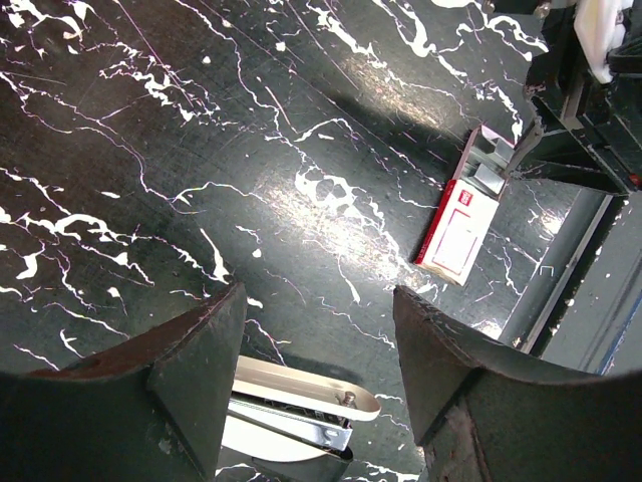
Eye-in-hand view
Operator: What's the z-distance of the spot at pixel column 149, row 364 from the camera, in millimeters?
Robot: Its depth is about 74 millimeters.
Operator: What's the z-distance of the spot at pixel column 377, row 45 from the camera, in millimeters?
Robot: Its depth is about 271 millimeters.
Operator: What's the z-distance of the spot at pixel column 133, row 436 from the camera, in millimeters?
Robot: Its depth is about 64 millimeters.
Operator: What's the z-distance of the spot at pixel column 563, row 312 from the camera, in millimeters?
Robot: Its depth is about 322 millimeters.
